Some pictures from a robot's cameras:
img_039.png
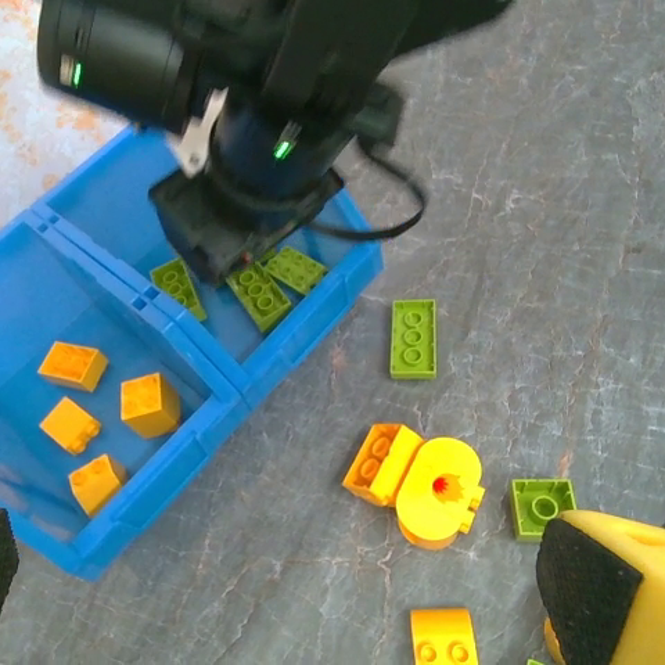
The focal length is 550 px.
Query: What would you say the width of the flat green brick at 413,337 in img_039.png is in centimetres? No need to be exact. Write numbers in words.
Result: Three centimetres.
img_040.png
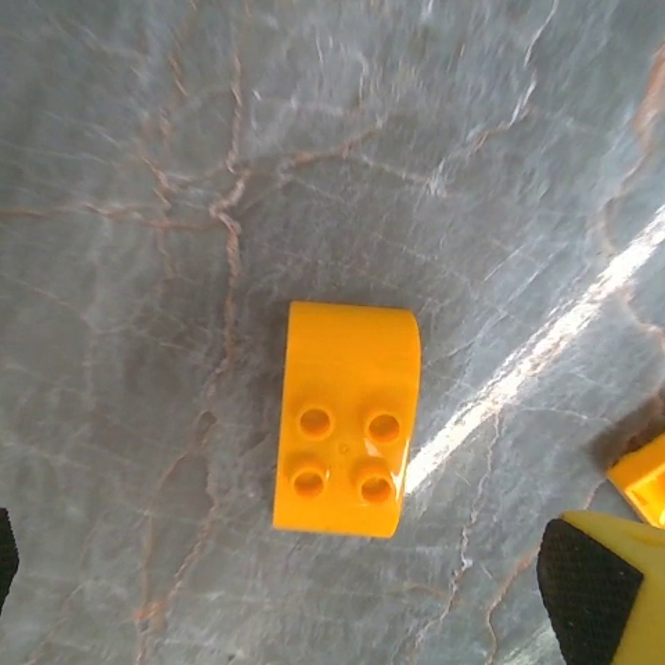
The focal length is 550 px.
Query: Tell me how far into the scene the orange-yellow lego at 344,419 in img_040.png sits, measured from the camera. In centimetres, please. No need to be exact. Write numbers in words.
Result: Thirteen centimetres.
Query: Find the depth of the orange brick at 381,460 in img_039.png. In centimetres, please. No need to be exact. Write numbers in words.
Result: Thirty-five centimetres.
